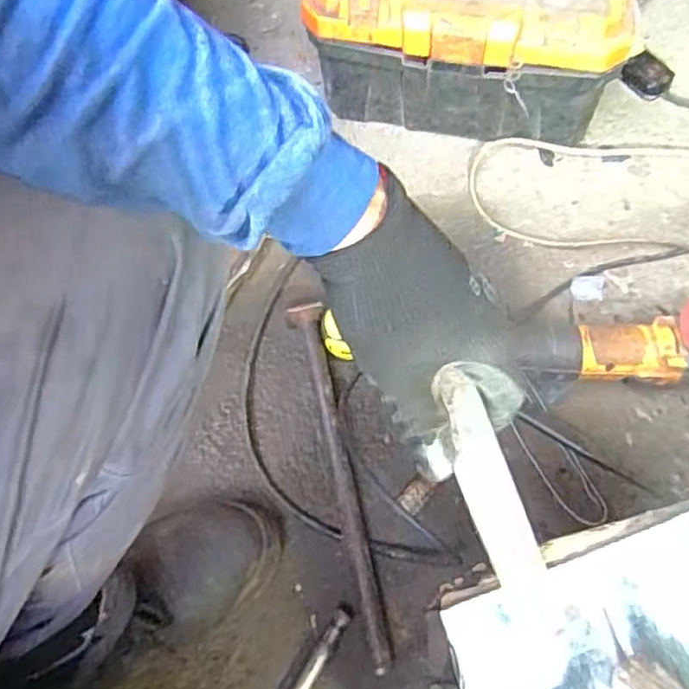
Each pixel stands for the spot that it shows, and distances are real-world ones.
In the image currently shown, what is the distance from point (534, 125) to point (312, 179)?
655 millimetres

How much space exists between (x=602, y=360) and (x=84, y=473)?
522mm

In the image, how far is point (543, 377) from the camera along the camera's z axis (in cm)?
70.0

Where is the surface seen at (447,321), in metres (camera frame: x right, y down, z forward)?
(0.053, -0.012, 0.335)

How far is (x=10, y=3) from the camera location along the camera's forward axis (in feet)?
0.811

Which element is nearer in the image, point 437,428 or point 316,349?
point 437,428

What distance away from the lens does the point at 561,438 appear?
697 mm

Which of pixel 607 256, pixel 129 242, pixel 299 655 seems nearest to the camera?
pixel 129 242

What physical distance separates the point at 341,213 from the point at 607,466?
20.26 inches

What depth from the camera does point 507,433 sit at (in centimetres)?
68.4

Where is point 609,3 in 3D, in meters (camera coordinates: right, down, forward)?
(0.296, -0.380, 0.699)

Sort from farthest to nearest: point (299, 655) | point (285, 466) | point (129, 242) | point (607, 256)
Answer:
point (607, 256), point (285, 466), point (299, 655), point (129, 242)

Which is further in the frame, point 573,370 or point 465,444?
point 573,370

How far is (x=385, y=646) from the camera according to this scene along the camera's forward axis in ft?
2.049

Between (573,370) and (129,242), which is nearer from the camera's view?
(129,242)

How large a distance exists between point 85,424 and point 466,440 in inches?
8.05

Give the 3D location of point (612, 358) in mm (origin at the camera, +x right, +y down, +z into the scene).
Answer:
(278, 15, 678)

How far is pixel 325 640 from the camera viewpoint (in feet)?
2.059

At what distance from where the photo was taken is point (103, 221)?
0.311 metres

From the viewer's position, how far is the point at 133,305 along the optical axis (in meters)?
0.322

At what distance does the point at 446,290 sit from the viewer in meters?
0.330

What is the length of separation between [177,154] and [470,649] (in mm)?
293

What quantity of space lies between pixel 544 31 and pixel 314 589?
25.34 inches
